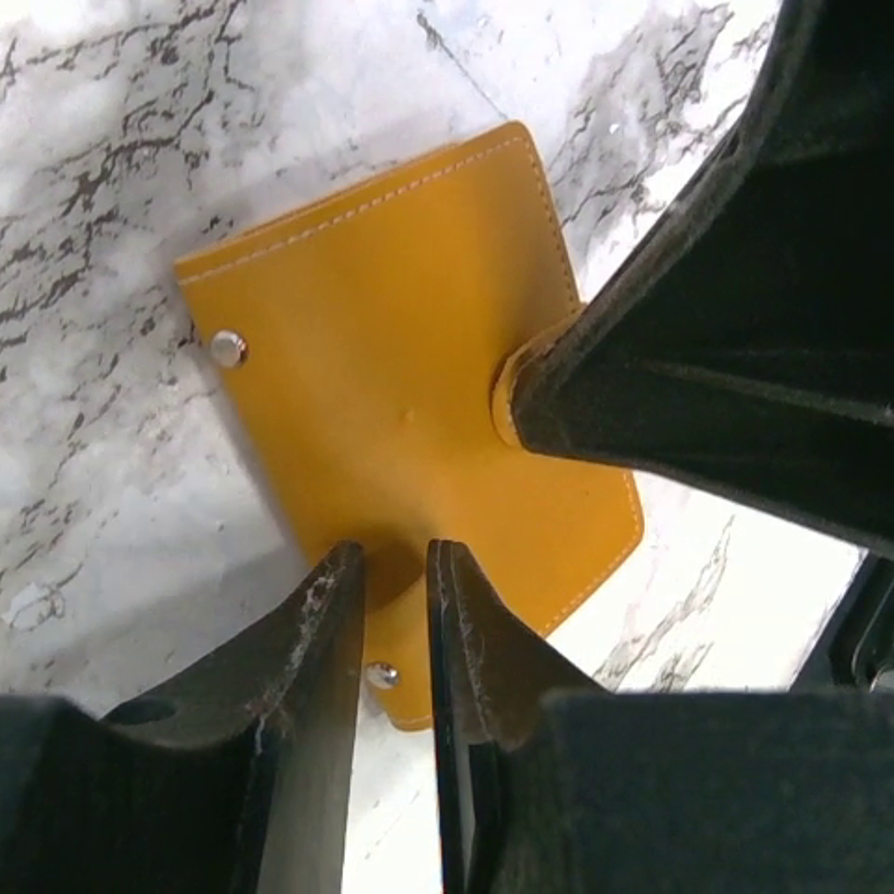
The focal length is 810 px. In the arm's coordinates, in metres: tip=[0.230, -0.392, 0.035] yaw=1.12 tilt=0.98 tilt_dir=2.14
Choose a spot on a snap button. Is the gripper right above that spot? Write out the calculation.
Snap button: pixel (228, 347)
Where the gripper would land: (342, 542)
Offset right in the image ≈ -0.027 m
Offset up in the image ≈ 0.039 m
Image right, in the arm's axes = (cos(yaw), sin(yaw)) = (cos(1.12), sin(1.12)) = (0.436, 0.900)
Image up, in the arm's axes = (-sin(yaw), cos(yaw)) = (-0.900, 0.436)
Move = offset right * image right + offset up * image up = -0.027 * (0.436, 0.900) + 0.039 * (-0.900, 0.436) = (-0.047, -0.007) m
Target = tip + move = (0.230, -0.392) + (-0.047, -0.007) = (0.183, -0.399) m
Distance to move = sqrt((-0.047)^2 + (-0.007)^2) = 0.048 m
Lined up (within 0.02 m)? 0.048 >= 0.02, so no
